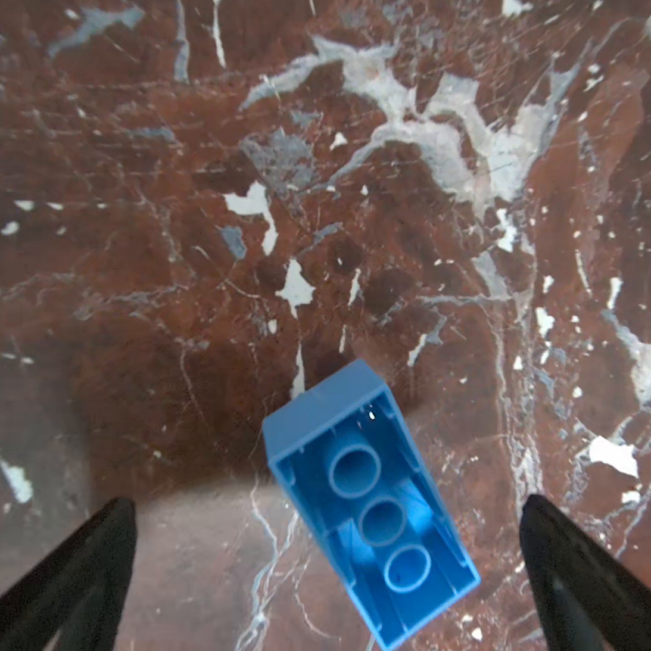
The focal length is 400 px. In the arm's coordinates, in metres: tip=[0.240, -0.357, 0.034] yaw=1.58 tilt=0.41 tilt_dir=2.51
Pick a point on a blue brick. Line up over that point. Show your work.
Blue brick: pixel (346, 463)
Spot straight below the gripper: (320, 515)
Offset right in the image ~ 0.007 m
Offset up in the image ~ 0.010 m
Image right, in the arm's axes = (cos(yaw), sin(yaw)) = (cos(1.58), sin(1.58)) = (-0.009, 1.000)
Image up, in the arm's axes = (-sin(yaw), cos(yaw)) = (-1.000, -0.009)
Move = offset right * image right + offset up * image up = 0.007 * (-0.009, 1.000) + 0.010 * (-1.000, -0.009) = (-0.010, 0.007) m
New position = tip + move = (0.240, -0.357) + (-0.010, 0.007) = (0.230, -0.350) m
Length of the move = sqrt((-0.010)**2 + 0.007**2) = 0.012 m
Already lined up (within 0.02 m)? 0.012 < 0.02, so yes
